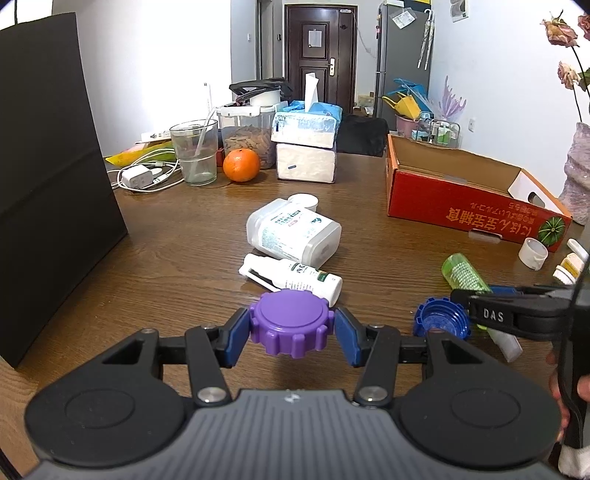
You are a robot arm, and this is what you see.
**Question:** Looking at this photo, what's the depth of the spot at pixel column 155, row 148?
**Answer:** 0.522 m

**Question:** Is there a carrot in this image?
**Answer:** nope

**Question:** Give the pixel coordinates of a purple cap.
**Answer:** column 291, row 323

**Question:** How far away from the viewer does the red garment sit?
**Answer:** I don't see a red garment.

